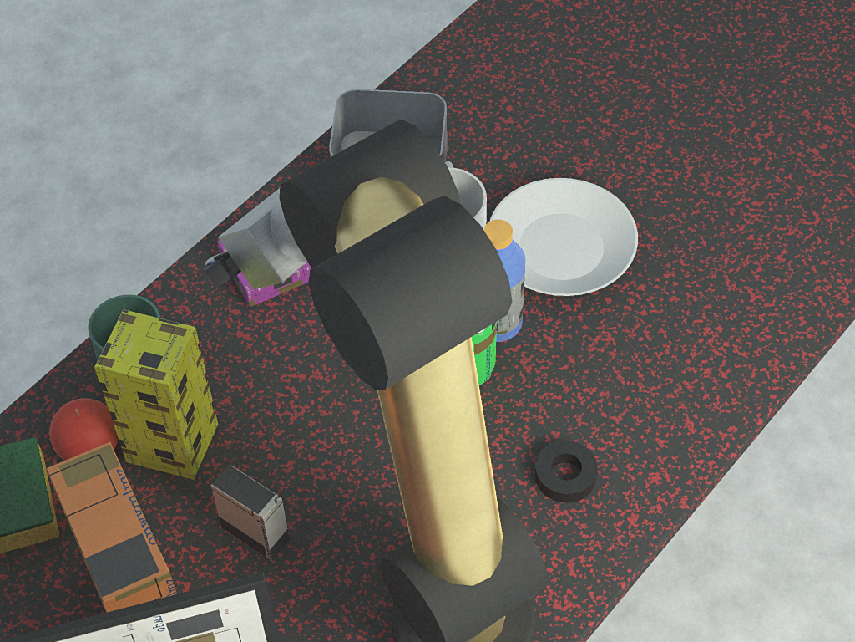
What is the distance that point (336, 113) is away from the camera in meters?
1.906

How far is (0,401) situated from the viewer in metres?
2.644

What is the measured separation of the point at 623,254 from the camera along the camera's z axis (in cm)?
184.9

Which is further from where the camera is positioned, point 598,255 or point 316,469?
point 598,255

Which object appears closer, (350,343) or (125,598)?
(350,343)

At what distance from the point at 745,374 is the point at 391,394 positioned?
0.623 m

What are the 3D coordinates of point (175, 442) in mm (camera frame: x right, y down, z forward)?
(-257, 124, 1650)

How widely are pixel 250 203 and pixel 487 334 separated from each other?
0.389 m

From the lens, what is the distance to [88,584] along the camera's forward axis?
5.374 feet

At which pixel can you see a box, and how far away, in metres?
(250, 512), 1.584 metres

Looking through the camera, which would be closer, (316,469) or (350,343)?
(350,343)

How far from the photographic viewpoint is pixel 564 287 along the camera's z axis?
5.995 ft

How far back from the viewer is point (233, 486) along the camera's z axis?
1598mm

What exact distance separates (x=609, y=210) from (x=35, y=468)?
71.4 centimetres

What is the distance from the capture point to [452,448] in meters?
1.316

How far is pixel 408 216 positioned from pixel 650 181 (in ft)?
2.508

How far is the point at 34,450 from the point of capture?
5.537 ft

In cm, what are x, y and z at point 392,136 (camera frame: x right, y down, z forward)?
(-2.9, -15.5, 135.8)
